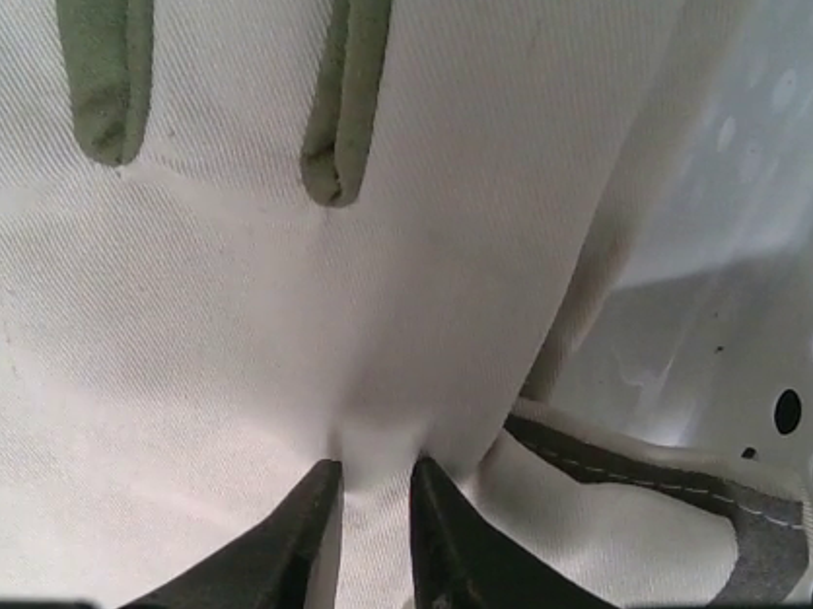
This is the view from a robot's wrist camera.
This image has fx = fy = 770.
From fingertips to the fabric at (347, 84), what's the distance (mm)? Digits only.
75
